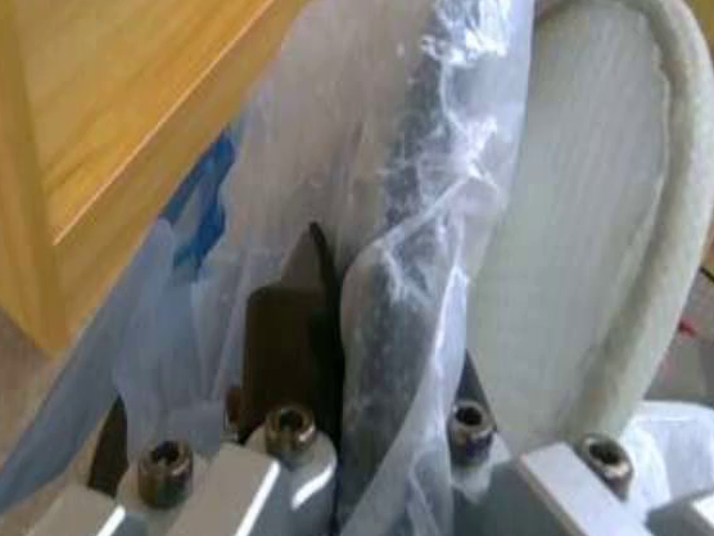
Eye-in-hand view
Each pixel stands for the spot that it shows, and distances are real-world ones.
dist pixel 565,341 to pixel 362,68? 6.1 centimeters
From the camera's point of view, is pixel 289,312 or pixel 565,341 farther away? Pixel 565,341
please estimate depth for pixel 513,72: 12.0 centimeters
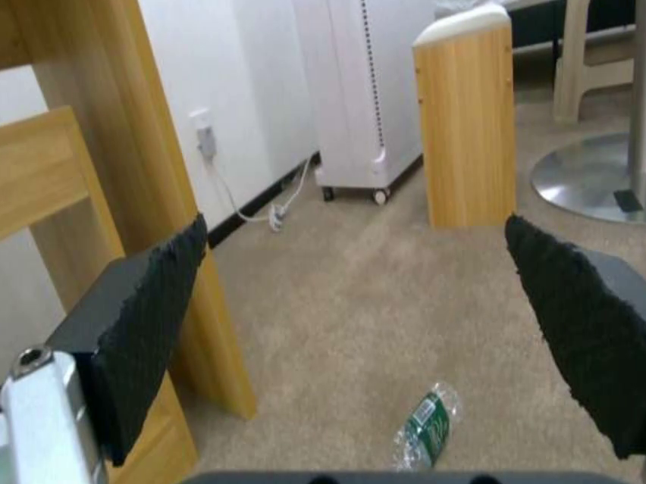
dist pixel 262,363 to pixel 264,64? 110.7 centimeters
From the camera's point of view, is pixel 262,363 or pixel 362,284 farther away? Pixel 362,284
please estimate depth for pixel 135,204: 66.0 centimeters
